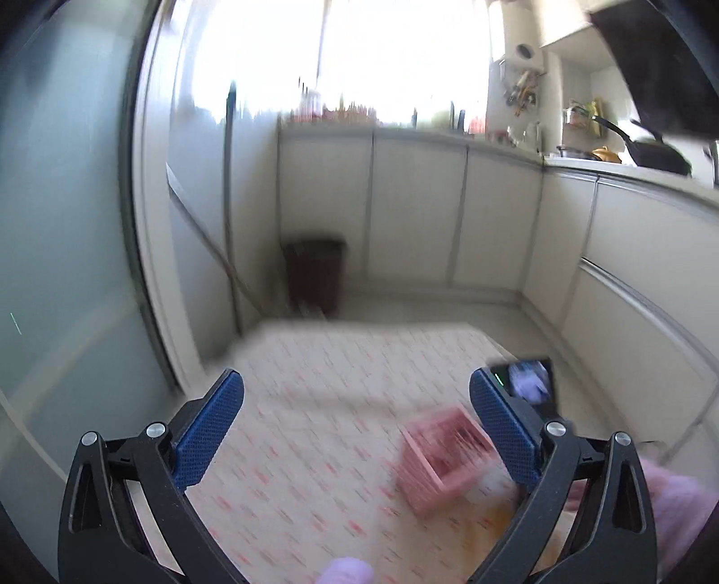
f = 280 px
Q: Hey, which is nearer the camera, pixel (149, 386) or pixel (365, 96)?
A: Pixel (149, 386).
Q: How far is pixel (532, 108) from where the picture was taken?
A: About 1149 mm.
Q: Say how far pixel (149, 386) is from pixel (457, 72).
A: About 1872 mm.
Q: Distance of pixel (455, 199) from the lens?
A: About 1085 mm.
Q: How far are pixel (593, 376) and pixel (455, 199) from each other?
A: About 910 mm.
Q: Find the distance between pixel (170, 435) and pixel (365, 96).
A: About 1614 mm.
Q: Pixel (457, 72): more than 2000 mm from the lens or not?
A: No.
